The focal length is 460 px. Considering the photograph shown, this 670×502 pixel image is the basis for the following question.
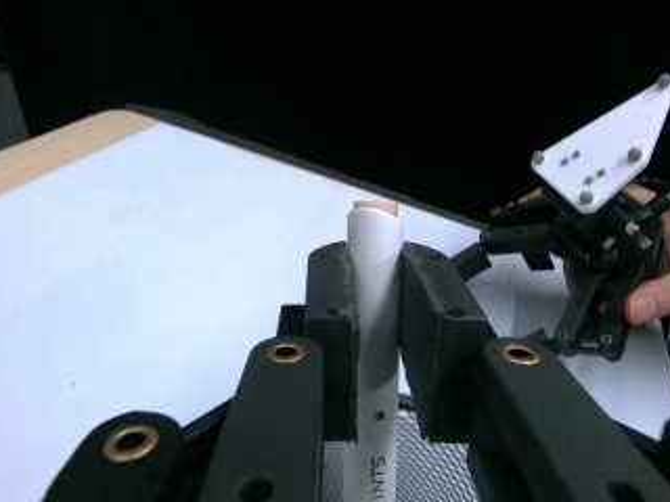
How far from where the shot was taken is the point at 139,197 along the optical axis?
15.00 inches

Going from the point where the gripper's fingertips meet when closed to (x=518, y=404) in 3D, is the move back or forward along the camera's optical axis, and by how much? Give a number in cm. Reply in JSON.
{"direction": "back", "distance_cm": 5.4}

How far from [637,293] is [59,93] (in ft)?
5.13

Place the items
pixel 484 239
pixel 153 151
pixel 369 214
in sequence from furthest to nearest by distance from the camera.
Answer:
pixel 153 151
pixel 484 239
pixel 369 214

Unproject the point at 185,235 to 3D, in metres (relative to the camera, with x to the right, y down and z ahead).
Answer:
(-0.116, -0.012, 0.353)

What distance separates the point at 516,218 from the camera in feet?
1.06

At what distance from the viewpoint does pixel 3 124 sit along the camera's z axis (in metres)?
1.83

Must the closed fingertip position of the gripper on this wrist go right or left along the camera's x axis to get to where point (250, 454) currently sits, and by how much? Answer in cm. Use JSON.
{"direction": "left", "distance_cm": 1.9}

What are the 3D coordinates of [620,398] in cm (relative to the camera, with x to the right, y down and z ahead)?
(18.3, 9.5, 28.9)

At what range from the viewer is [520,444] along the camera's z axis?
0.06 m

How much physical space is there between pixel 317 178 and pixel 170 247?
16.8 cm

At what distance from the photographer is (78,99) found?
133.7 centimetres

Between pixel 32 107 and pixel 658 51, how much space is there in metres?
1.61

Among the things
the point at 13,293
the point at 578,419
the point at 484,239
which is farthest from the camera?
the point at 484,239

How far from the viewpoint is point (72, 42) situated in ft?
4.05

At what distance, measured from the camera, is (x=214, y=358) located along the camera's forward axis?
0.27 metres

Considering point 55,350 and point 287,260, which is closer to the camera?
point 55,350

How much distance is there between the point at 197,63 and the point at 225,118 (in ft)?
0.45

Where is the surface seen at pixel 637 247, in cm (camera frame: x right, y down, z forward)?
(16.6, -0.2, 24.8)

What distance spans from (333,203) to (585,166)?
0.22m

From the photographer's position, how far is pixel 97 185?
38.5cm

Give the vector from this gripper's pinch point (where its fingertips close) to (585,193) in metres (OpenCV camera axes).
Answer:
(0.119, -0.037, 0.120)

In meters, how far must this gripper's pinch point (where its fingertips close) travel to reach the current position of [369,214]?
0.03

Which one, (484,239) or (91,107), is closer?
(484,239)

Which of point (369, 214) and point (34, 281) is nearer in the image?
point (369, 214)

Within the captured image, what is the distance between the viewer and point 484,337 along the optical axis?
2.95 inches

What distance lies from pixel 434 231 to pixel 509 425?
356 millimetres
